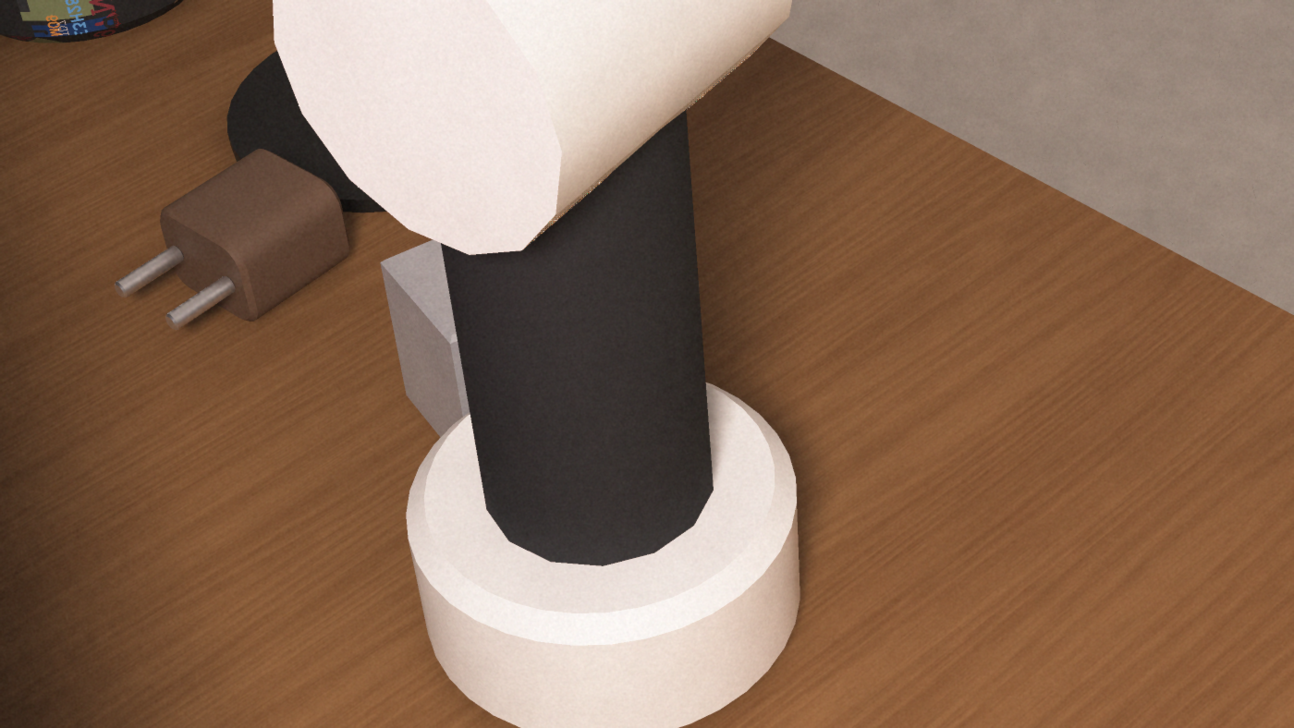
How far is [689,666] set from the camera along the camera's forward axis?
395mm

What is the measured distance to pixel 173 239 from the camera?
51.0cm

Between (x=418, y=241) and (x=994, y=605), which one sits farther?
(x=418, y=241)

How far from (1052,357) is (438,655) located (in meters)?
0.15

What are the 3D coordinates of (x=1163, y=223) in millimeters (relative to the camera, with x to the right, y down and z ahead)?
(472, -129, 1974)

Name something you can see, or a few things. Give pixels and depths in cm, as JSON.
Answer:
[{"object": "plug", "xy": [247, 238], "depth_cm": 49.5}]

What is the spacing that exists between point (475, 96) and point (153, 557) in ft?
0.59

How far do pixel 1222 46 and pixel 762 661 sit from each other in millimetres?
1892

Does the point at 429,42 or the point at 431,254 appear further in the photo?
the point at 431,254

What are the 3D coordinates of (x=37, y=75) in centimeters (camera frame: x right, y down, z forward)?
(-16.8, -8.0, 59.6)

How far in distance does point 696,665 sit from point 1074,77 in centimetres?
184.2

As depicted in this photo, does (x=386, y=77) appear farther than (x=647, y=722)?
No

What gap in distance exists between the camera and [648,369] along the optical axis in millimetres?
368

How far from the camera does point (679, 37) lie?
324 mm

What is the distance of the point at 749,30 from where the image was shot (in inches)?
13.48

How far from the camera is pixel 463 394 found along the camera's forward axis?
1.468 feet

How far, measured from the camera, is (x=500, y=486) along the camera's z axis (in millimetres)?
391

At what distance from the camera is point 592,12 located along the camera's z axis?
1.016 feet
